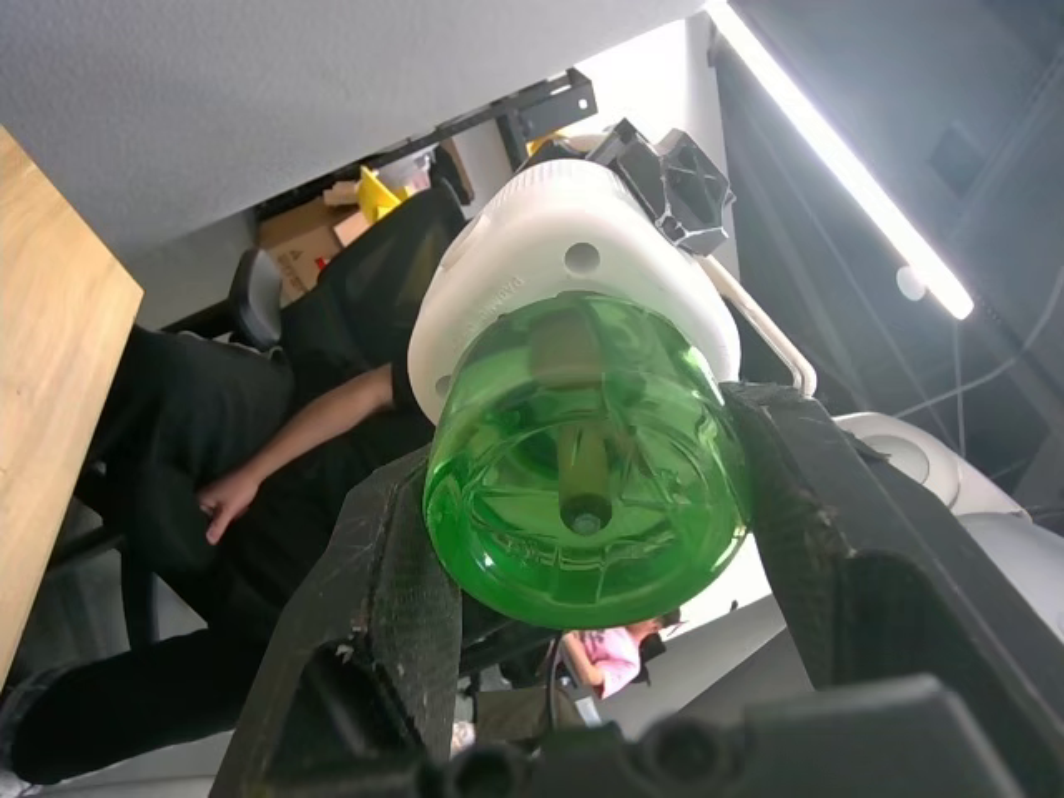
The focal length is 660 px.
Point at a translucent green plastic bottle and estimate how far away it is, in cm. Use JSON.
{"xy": [586, 489], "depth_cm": 8.3}
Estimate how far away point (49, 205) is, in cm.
38.7
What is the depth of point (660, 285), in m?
0.11
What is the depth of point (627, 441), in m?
0.08
